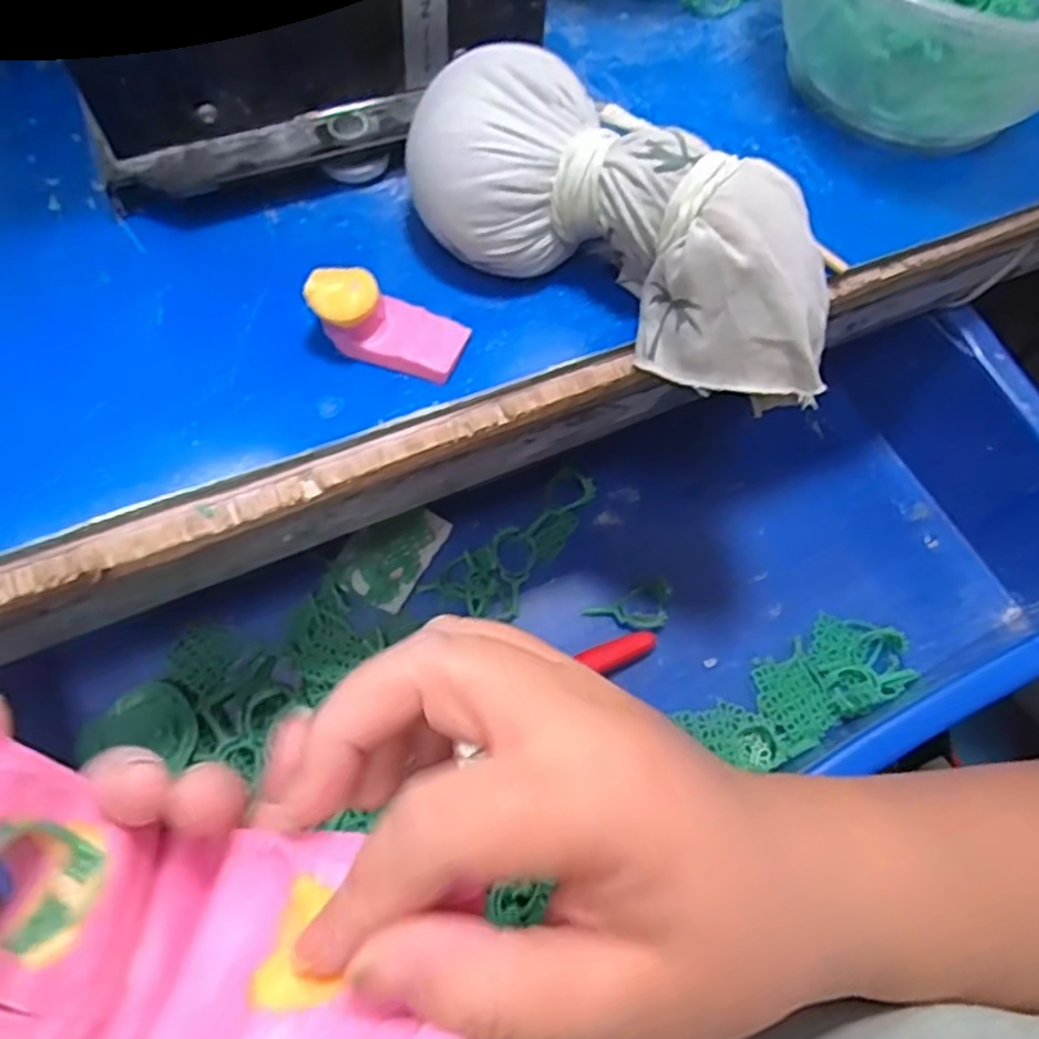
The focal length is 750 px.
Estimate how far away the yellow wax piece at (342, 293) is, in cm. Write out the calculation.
Endpoints: (302, 294), (381, 294)
Actual span: about 2.3 cm
Apparent span = 381 - 302 = 79 px
Distance from the camera = focal length * actual span / apparent span = 750 * 2.3 / 79 = 21.8 cm
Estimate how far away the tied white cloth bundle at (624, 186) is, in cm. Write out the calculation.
Endpoints: (413, 120), (826, 328)
Actual span: about 13.9 cm
Apparent span = sqrt((826 - 413)^2 + (328 - 120)^2) = 462 px
Distance from the camera = focal length * actual span / apparent span = 750 * 13.9 / 462 = 22.6 cm
